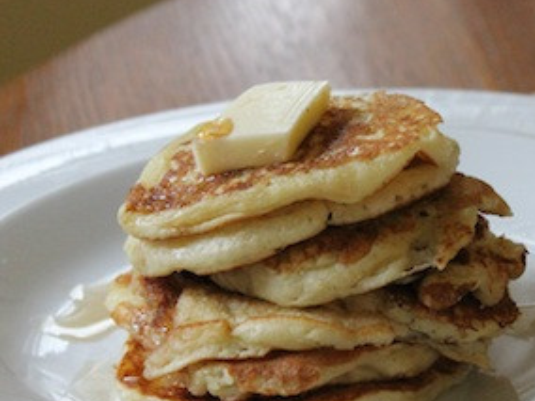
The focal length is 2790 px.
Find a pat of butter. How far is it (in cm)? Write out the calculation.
Position in the image: (260, 127)
Edge pixels: (196, 160), (328, 91)
Size in pixels = √((328 − 196)² + (160 − 91)²) = 149 px
Physical size ≈ 3.7 cm
Distance from the camera = focal length × physical size ÷ size in pixels = 2790 × 3.7 ÷ 149 = 69.3 cm
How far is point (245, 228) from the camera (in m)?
0.681
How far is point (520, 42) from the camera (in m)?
0.956
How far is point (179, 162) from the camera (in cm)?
71.6
